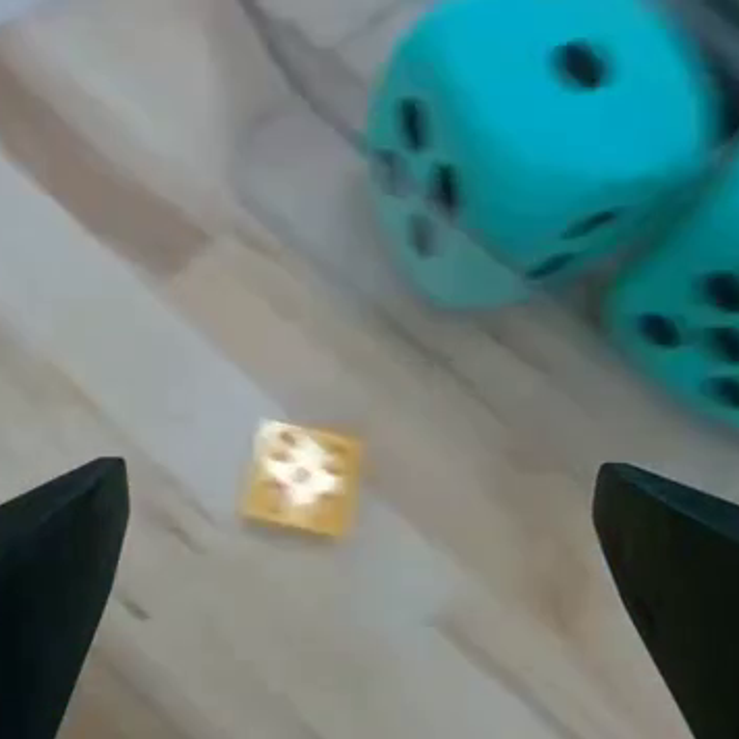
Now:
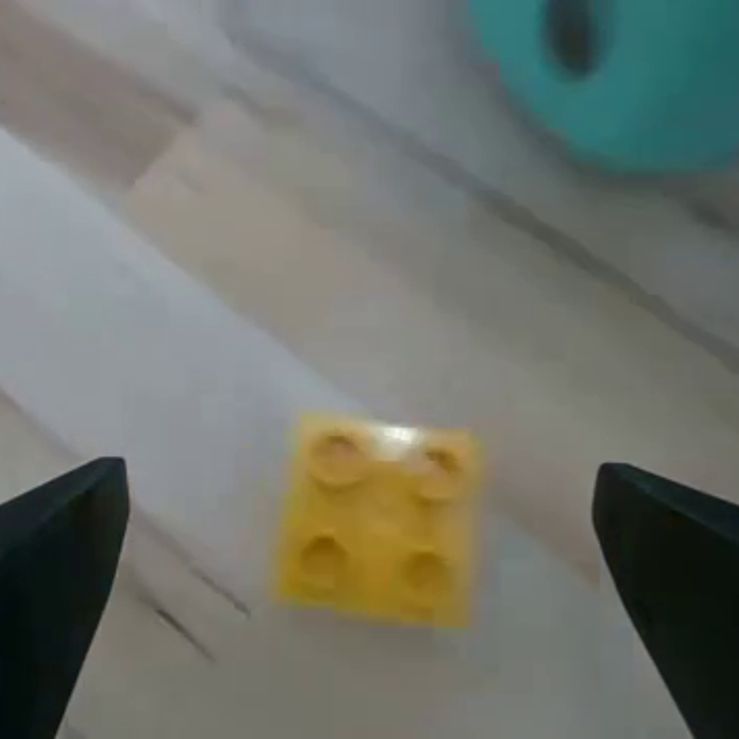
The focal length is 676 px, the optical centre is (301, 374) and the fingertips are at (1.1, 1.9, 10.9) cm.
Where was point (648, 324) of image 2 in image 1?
[459, 392]
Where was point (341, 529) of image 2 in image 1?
[284, 480]
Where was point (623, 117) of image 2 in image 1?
[446, 281]
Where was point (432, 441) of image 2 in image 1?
[336, 440]
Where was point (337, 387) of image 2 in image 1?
[281, 407]
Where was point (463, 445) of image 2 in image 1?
[353, 444]
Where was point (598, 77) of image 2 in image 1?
[434, 258]
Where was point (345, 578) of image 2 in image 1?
[284, 505]
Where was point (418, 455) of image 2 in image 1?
[327, 446]
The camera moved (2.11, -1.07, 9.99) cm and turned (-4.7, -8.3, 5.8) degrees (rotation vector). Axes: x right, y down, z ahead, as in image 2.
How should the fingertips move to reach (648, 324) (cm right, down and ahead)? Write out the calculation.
Same point in image 1: (459, 392)
Lens distortion: small
Corrected for the turn = (459, 392) rotated by (4.7, 8.3, -5.8) degrees = (565, 314)
Parallax in x = 565 − 648 = -83 px
Pixels from centre = 565 − 301 = 264 px
Depth = (focal length × move right − pixels from centre × move ahead) ÷ parallax = (676 × 2.11 − 264 × 9.99) ÷ (-83) = (1426.36 − 2637.36) ÷ (-83) = -1211 ÷ (-83) = 14.6 cm
Right of the camera = (x − centre x) × depth ÷ focal length = (648 − 301) × 14.6 ÷ 676 = 7.5 cm
Down from the camera = (y − centre y) × depth ÷ focal length = (324 − 374) × 14.6 ÷ 676 = -1.1 cm
Offset = (right, down, depth) − fingertips = (7.5, -1.1, 14.6) − (1.1, 1.9, 10.9) = (6.4, -3.0, 3.7) cm
Would the fingertips close on that exact spot? no
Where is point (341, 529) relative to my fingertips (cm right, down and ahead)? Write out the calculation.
Same point in image 1: (284, 480)
Lens distortion: small
Corrected for the turn = (284, 480) rotated by (4.7, 8.3, -5.8) degrees = (390, 421)
Parallax in y = 421 − 529 = -108 px
Pixels from centre = 421 − 374 = 47 px
Depth = (focal length × move down − pixels from centre × move ahead) ÷ parallax = (676 × (-1.07) − 47 × 9.99) ÷ (-108) = (-723.32 − 469.53) ÷ (-108) = -1192.85 ÷ (-108) = 11.0 cm
Right of the camera = (x − centre x) × depth ÷ focal length = (341 − 301) × 11.0 ÷ 676 = 0.7 cm
Down from the camera = (y − centre y) × depth ÷ focal length = (529 − 374) × 11.0 ÷ 676 = 2.5 cm
Offset = (right, down, depth) − fingertips = (0.7, 2.5, 11.0) − (1.1, 1.9, 10.9) = (-0.4, 0.6, 0.1) cm
Would the fingertips close on that exact spot? yes
